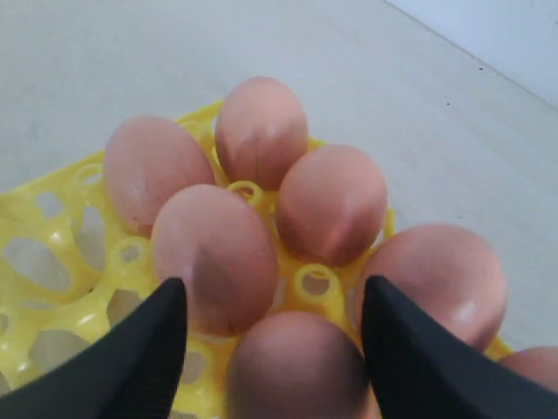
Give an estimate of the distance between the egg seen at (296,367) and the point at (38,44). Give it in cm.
35.3 cm.
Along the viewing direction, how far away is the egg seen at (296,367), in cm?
10.6 cm.
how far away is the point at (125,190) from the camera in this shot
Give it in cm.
16.5 cm.
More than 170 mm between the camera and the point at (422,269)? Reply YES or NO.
NO.
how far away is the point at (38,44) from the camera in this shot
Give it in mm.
350 mm.
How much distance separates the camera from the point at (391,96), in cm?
28.9 cm.
